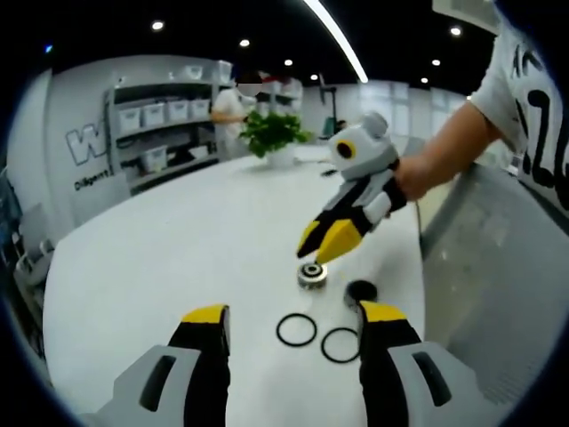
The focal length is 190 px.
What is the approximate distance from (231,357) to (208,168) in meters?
1.20

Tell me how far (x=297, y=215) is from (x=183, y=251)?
262mm

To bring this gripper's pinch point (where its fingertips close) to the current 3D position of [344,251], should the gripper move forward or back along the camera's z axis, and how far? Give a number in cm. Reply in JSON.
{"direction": "forward", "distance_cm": 6.2}

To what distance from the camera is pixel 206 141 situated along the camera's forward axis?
260.1 cm

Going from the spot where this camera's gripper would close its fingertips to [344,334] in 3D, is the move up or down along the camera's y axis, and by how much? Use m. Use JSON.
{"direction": "down", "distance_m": 0.069}

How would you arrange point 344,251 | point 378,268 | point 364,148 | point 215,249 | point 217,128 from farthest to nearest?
point 217,128 > point 215,249 > point 378,268 > point 364,148 > point 344,251

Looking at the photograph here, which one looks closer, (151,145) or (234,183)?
(234,183)

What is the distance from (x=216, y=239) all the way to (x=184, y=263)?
8.8 centimetres

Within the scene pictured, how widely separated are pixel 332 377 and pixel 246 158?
1.45m

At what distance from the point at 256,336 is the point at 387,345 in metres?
0.16

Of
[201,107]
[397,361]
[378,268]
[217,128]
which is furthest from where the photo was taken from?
[217,128]

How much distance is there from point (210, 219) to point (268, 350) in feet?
1.19

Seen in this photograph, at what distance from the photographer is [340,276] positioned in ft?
0.84

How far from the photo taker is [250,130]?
81.4cm

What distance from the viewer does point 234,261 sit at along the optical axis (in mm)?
299

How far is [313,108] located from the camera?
186.72 inches

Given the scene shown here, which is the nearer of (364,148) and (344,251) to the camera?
(344,251)

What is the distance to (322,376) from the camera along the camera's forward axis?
131 millimetres

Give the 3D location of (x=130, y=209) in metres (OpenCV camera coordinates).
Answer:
(-0.671, -0.038, 0.586)

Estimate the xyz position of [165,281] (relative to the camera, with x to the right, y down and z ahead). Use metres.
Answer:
(-0.203, 0.103, 0.249)

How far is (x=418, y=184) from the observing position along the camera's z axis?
21.2cm

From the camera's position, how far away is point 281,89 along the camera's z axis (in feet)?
11.06

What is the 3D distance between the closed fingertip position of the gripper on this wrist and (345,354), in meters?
0.10

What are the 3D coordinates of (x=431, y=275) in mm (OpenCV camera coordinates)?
(239, 96, 244)

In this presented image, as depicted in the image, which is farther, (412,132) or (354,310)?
(412,132)

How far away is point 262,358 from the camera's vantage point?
6.02 inches

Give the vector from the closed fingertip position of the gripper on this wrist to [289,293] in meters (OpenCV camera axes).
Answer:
(-0.004, 0.039, 0.120)
